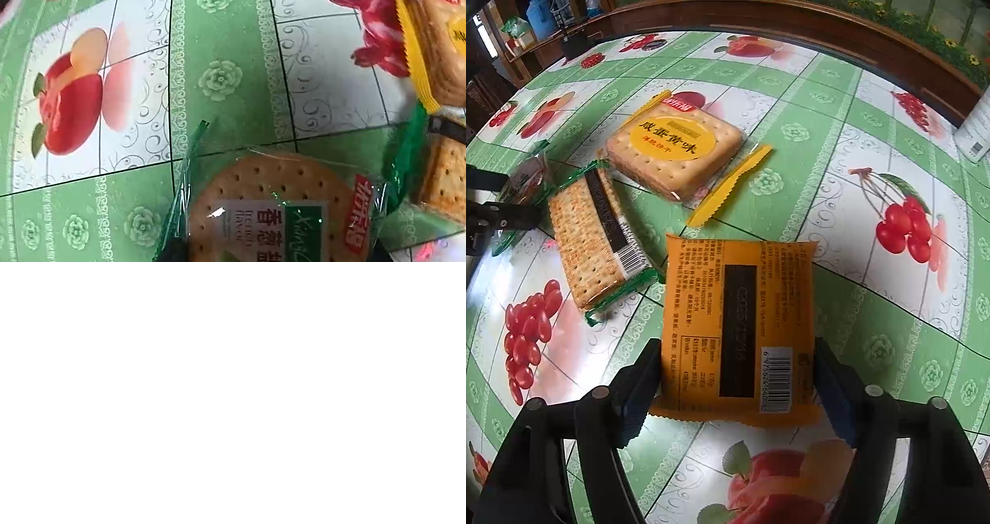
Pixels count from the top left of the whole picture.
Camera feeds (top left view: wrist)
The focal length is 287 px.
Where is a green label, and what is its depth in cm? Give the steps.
Position in the image: (303, 249)
Edges: (285, 248), (321, 248)
Size in pixels = 321 − 285 = 36 px
Actual size ≈ 1.3 cm
Depth = focal length × actual size / size in pixels = 287 × 1.3 / 36 = 10.4 cm
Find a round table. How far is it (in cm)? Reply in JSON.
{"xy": [222, 13], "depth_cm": 14.1}
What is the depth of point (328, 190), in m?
0.101
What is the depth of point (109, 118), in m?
0.137
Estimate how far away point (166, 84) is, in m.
0.136
